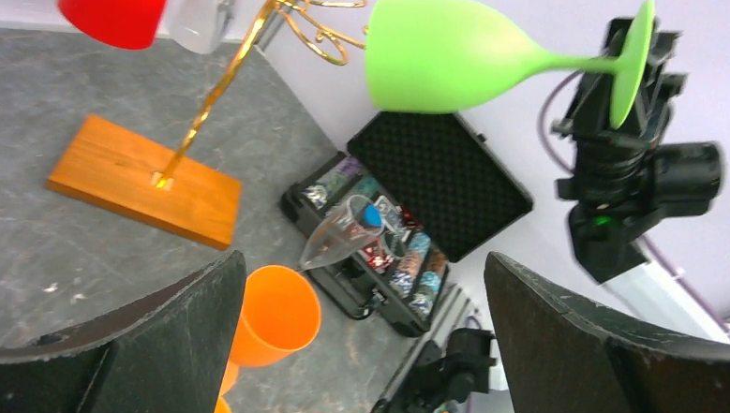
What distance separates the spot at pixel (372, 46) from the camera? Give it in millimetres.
273
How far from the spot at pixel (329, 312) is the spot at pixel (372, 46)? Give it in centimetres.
44.5
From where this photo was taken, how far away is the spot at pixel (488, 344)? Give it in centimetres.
58.6
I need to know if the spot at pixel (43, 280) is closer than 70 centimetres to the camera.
Yes
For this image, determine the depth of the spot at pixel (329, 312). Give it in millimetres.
621
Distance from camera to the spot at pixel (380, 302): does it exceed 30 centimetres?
Yes
